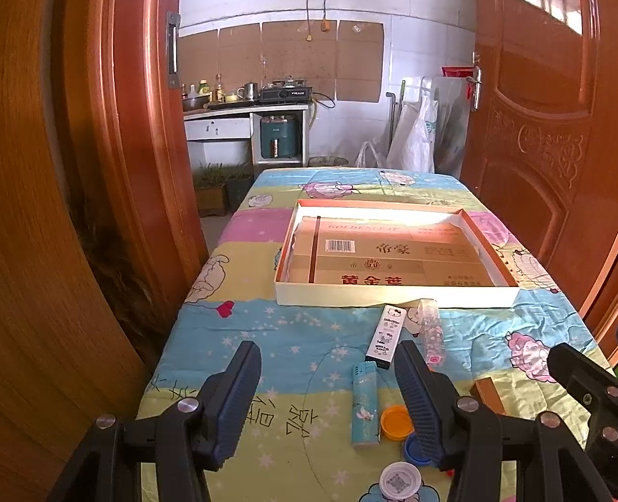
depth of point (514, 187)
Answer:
~770mm
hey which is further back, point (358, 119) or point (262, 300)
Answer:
Point (358, 119)
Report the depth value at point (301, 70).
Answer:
~1908mm
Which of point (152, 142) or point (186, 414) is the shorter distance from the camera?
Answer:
Point (186, 414)
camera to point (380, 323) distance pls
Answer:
~293mm
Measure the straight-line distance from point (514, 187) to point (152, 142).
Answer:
~971mm
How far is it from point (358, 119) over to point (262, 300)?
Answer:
~2052mm
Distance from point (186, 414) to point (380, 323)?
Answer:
~252mm
